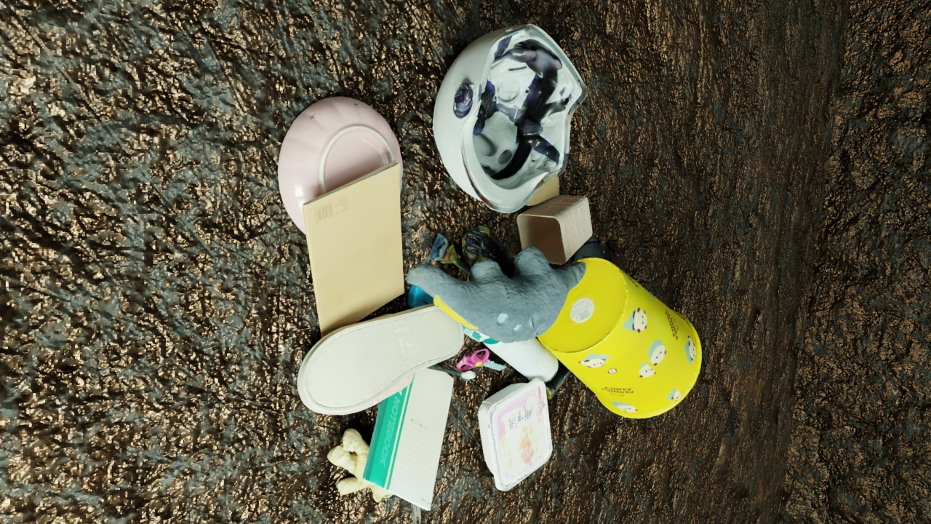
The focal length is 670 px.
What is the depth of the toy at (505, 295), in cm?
101.5
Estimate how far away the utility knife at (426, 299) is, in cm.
105.2
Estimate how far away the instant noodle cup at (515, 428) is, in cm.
117.3
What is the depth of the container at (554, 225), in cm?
117.5
